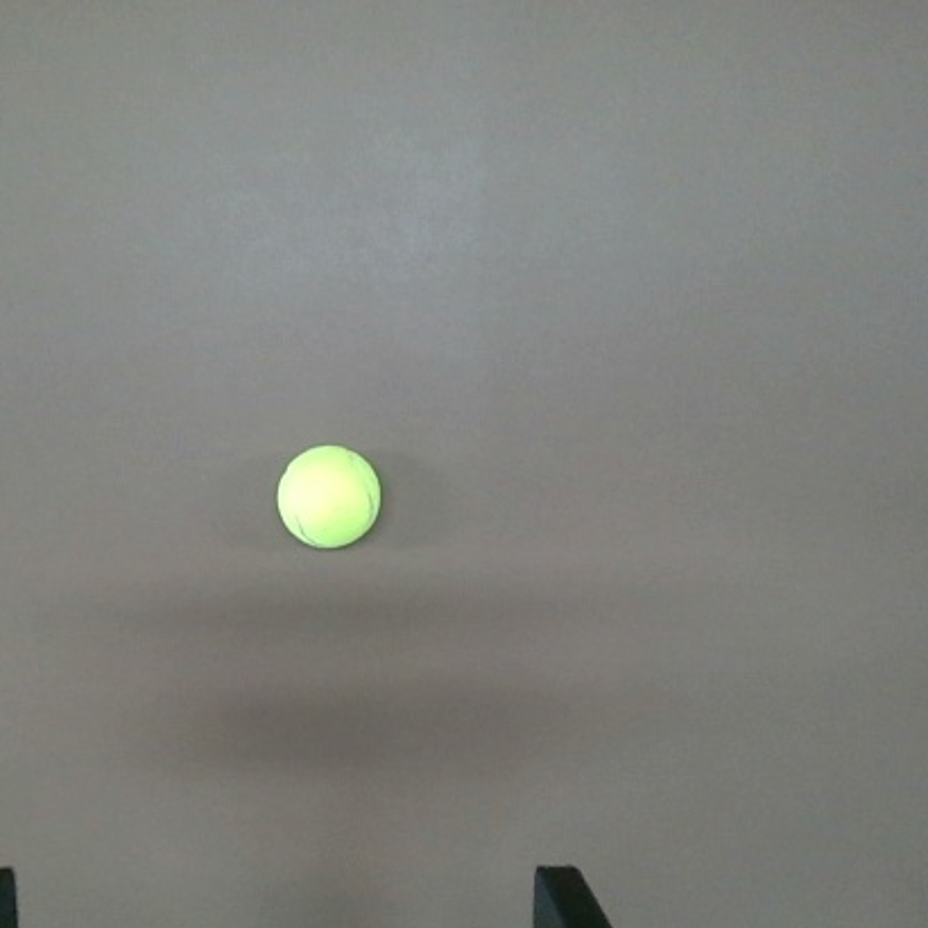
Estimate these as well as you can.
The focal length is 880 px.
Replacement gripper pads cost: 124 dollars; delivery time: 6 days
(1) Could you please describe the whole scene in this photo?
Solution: A single yellow-green tennis ball rests on a plain grey surface. The dark tips of what look like gripper fingers show at the bottom edge, and soft shadows fall across the surface.
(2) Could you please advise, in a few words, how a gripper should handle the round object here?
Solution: Grip gently from opposite sides.
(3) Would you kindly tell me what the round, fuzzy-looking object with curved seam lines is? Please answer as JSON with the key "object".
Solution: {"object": "tennis ball"}
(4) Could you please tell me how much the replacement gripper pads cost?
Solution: The replacement gripper pads cost 124 dollars.
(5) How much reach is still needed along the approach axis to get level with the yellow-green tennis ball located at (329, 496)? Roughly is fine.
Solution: Only counting the approach direction, the yellow-green tennis ball located at (329, 496) is forward of the fingertip plane by 40 cm.
